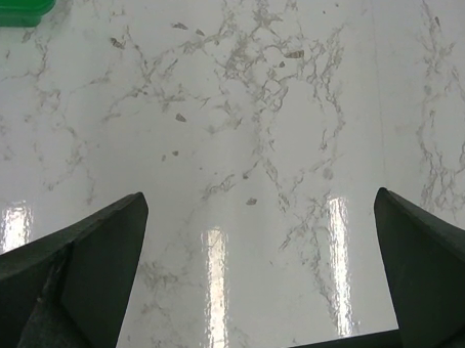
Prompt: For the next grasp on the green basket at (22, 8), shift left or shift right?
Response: left

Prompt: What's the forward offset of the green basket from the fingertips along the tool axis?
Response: 172 mm

